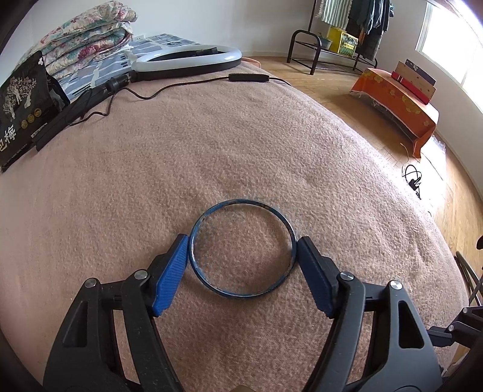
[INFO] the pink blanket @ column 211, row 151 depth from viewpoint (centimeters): 17
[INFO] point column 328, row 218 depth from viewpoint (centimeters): 14
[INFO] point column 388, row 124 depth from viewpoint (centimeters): 101
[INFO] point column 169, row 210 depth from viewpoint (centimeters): 13
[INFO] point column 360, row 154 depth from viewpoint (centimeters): 19
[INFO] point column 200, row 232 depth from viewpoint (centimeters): 12
